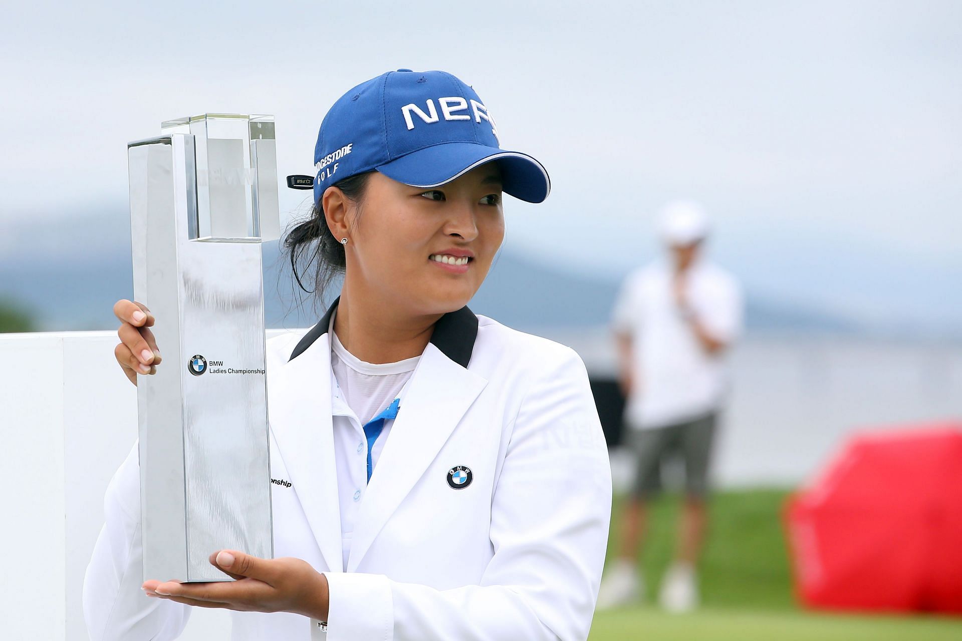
the silver trophy at <204, 340> max extent (cm) = 40
the black collar camera depth (cm) = 179
